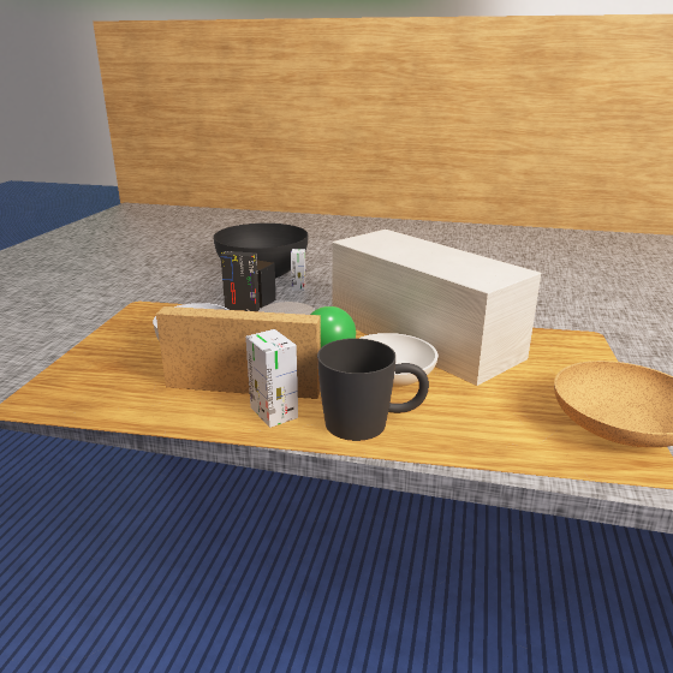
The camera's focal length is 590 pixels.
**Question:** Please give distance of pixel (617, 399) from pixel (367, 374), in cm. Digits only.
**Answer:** 29.4

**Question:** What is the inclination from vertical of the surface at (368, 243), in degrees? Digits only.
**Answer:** 90

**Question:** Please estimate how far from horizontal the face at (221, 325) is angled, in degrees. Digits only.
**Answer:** 90

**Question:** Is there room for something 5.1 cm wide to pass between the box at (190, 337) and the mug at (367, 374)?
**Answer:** No.

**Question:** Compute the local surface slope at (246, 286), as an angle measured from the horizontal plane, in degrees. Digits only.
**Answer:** 90

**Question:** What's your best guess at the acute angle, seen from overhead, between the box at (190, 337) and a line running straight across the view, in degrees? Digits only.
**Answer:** 8

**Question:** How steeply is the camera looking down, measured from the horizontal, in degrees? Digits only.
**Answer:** 25

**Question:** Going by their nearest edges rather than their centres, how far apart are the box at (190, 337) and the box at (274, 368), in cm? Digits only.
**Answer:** 0.7

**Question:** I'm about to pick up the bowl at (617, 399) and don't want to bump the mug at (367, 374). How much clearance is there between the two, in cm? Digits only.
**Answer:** 12.9

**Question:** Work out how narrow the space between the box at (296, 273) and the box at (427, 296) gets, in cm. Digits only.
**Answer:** 11.8

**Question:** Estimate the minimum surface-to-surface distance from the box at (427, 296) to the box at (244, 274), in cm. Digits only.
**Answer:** 10.7

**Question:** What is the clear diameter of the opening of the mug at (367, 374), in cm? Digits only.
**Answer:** 7.4

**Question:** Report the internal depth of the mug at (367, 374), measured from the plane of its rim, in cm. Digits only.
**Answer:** 7.6

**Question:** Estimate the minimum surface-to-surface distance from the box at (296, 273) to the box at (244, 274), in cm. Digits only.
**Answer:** 11.4

